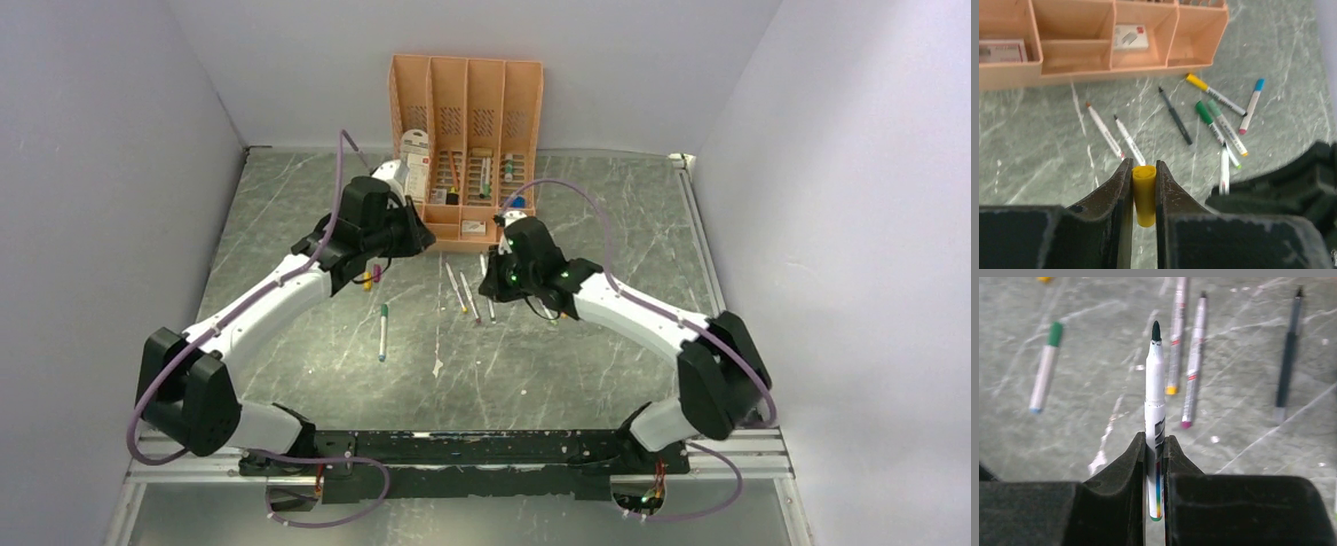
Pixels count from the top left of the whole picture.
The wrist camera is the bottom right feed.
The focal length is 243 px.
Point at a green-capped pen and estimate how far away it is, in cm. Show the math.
Location: (1045, 366)
Opposite edges: (1035, 413), (1057, 322)
Size in the image = √((1057 - 1035)² + (413 - 322)²) = 94 px
Physical size ≈ 12.2 cm
Depth = focal length · physical size / size in the image = 243 · 12.2 / 94 = 31.5 cm
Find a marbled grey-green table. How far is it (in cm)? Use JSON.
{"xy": [993, 416], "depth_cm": 36.4}
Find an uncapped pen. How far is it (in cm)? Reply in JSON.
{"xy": [1155, 383], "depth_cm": 11.1}
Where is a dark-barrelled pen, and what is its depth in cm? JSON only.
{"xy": [1287, 350], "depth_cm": 21.3}
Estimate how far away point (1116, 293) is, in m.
0.271
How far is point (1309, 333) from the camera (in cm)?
21.0
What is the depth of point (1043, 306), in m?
0.308
